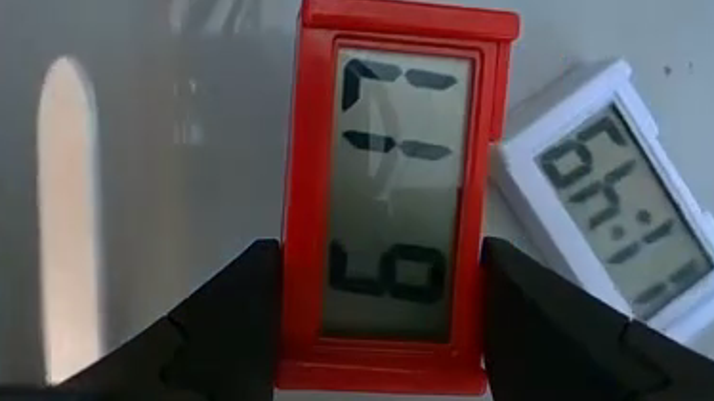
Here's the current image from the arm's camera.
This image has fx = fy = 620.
From the lens, the white clock at pixel (623,224) is about 0.148 m away.
Of the small red clock at pixel (399,191) and the spot at pixel (573,214), the lower depth value goes to the small red clock at pixel (399,191).
Looking through the camera, the spot at pixel (493,69) is about 0.098 m away.
